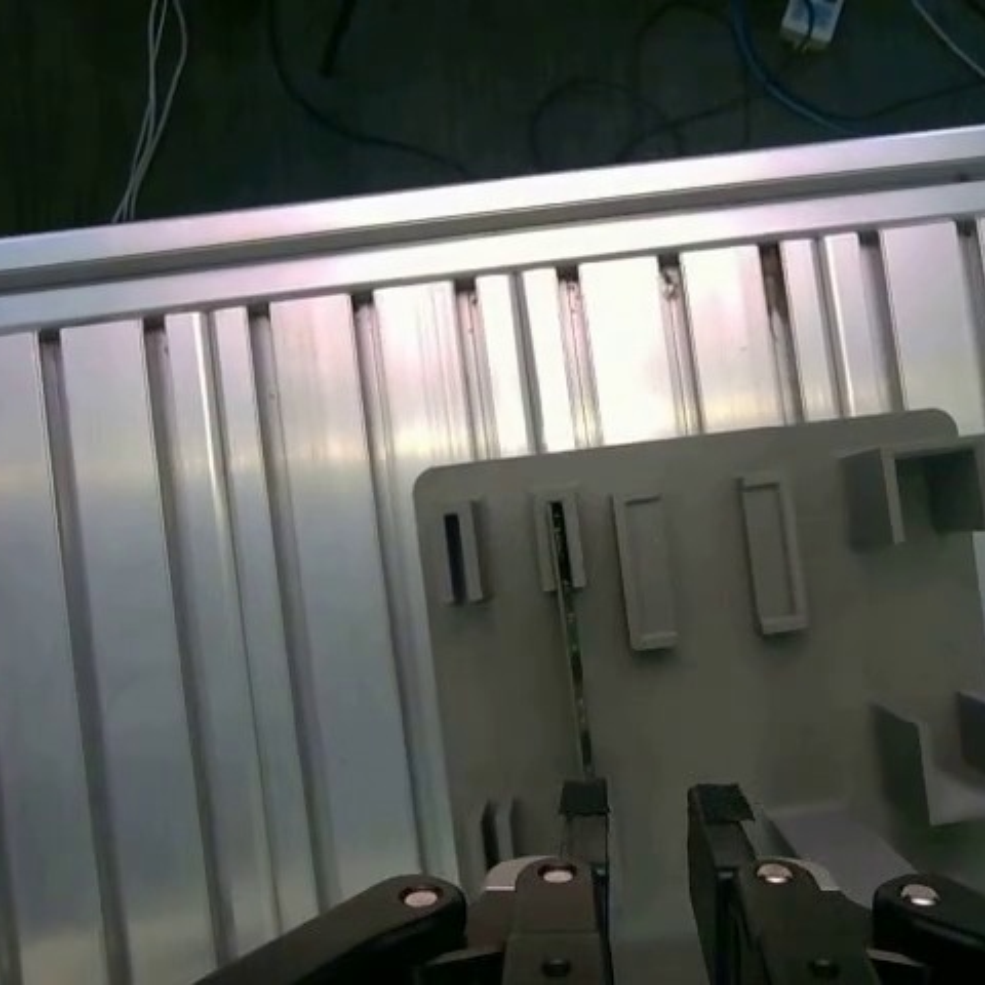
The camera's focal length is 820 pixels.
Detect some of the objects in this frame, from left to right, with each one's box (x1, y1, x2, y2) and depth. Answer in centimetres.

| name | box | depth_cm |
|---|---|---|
| white cable | [113, 0, 189, 222] | 113.5 |
| black cable | [630, 0, 753, 150] | 115.4 |
| blue cable | [731, 0, 860, 135] | 115.8 |

